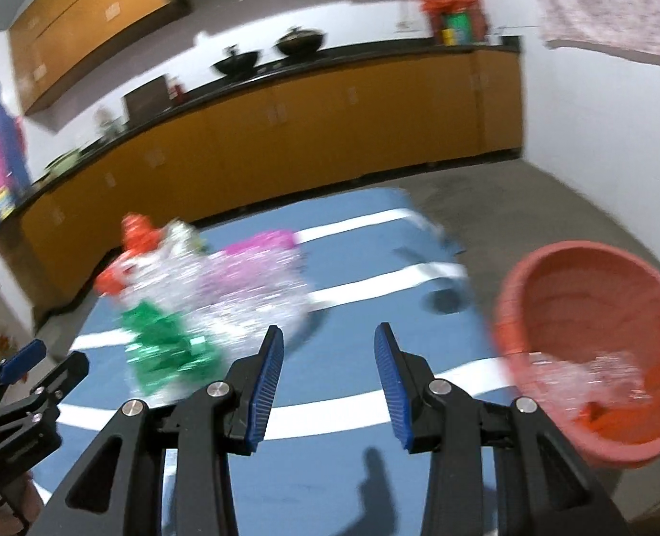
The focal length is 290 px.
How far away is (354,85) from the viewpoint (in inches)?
50.97

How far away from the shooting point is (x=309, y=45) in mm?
1296

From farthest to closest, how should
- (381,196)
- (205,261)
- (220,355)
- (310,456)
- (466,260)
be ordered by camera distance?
(466,260)
(381,196)
(205,261)
(220,355)
(310,456)

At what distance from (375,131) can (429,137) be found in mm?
324

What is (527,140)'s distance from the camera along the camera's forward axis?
1463mm

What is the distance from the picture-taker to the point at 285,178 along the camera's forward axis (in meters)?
1.585

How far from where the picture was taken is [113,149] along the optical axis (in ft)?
4.289

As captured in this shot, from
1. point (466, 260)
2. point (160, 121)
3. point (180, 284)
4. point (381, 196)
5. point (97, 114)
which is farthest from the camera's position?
point (97, 114)

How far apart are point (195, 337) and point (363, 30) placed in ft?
6.931

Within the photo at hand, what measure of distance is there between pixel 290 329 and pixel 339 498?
146 millimetres

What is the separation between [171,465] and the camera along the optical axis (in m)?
0.174

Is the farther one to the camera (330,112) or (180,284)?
(330,112)

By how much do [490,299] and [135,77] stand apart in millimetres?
2530

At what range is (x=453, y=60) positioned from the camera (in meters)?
1.206

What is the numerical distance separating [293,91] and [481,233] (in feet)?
3.698

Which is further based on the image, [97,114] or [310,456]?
[97,114]

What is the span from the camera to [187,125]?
132.1cm

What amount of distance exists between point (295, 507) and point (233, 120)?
1.592 metres

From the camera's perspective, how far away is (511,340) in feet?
0.666

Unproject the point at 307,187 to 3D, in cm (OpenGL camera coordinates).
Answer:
(-12.8, 45.5, -163.4)

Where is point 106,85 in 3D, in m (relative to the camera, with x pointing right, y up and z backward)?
(-1.729, 1.386, -1.440)

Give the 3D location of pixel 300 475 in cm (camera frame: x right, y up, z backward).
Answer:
(-2.0, -14.1, -16.3)

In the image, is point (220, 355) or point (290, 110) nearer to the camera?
point (220, 355)
